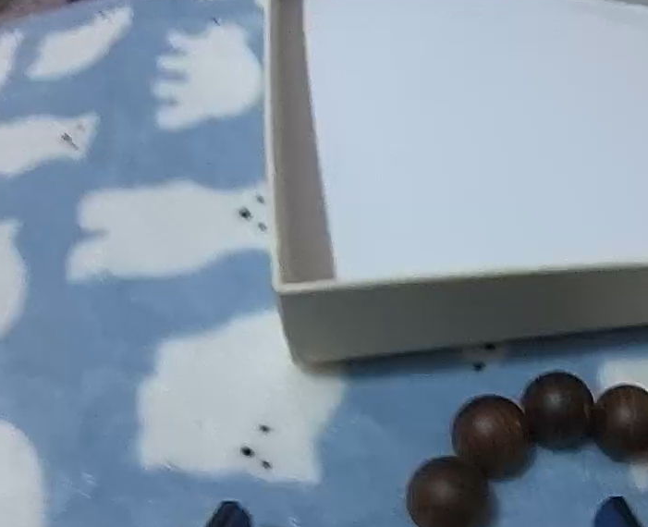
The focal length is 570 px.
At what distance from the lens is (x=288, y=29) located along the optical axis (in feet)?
0.863

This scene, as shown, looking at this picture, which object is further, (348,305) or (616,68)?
(616,68)

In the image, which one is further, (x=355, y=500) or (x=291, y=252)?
(x=291, y=252)

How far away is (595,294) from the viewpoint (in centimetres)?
13.5

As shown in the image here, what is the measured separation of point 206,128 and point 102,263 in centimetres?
7.0

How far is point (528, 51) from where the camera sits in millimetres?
254

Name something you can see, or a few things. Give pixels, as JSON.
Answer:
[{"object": "dark wooden bead bracelet", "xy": [485, 422]}]

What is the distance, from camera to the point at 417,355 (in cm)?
15.3

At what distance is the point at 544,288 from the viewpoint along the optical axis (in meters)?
0.131

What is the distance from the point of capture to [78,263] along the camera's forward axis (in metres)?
0.181

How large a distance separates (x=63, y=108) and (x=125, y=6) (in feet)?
0.346

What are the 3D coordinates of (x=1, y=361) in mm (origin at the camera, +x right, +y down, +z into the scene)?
(-104, 26, 159)

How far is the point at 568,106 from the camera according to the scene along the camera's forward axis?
0.737ft

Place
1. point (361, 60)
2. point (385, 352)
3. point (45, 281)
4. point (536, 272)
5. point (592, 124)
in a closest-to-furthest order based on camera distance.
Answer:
point (536, 272), point (385, 352), point (45, 281), point (592, 124), point (361, 60)

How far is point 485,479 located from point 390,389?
3.6 cm

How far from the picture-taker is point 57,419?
0.479ft

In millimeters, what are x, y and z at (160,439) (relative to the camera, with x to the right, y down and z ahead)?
(-44, 44, 141)

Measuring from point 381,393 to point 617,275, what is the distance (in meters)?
0.069
